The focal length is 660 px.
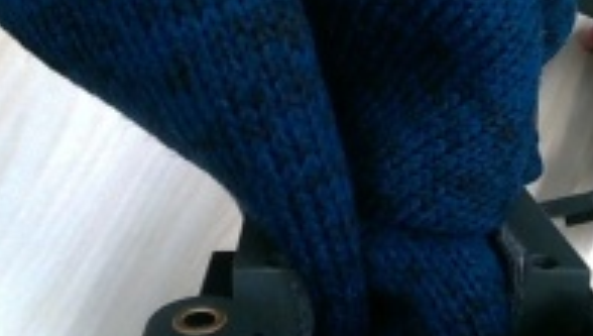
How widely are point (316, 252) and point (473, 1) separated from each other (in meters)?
0.03

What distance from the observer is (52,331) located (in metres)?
0.31

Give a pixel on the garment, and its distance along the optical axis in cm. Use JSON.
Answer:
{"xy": [394, 86], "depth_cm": 7.4}

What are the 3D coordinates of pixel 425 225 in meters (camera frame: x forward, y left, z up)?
(0.077, -0.015, -0.007)

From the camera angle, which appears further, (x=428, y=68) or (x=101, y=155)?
(x=101, y=155)

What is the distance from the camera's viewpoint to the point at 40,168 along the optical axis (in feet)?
1.08

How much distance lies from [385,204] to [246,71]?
0.078 ft

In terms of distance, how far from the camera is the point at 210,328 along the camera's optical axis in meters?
0.07

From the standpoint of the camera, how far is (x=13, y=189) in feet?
1.07

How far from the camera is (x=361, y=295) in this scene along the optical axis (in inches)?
3.10

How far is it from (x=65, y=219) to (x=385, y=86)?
0.28 meters

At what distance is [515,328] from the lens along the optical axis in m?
0.07

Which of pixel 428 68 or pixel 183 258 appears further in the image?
pixel 183 258

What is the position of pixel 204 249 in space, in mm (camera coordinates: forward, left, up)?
(326, 45, -40)

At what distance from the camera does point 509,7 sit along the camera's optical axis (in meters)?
0.07

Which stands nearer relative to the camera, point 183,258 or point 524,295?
point 524,295

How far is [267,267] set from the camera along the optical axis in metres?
0.08

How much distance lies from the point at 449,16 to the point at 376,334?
0.128 ft
